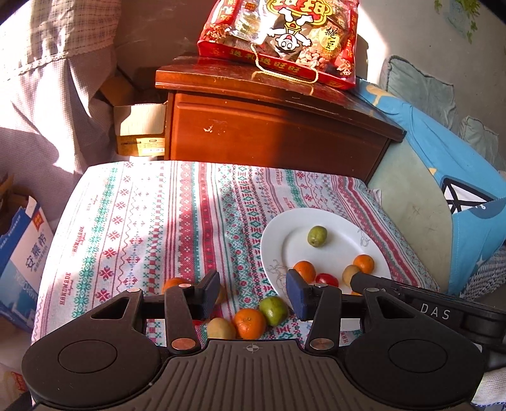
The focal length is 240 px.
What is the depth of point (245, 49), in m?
0.443
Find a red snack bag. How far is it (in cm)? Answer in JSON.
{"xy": [303, 39], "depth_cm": 42.2}
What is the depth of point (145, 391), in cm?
4.0
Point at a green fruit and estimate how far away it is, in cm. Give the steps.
Location: (273, 307)
Endpoints: (264, 316), (285, 303)
Span in the image = sqrt((285 - 264)^2 + (316 - 303)^2) = 25 px
Physical span: about 2.5 cm
Distance from the camera = focal length * physical span / span in the image = 240 * 2.5 / 25 = 24.0 cm
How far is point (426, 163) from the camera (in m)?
0.360
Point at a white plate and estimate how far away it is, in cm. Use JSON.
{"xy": [283, 244], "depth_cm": 31.6}
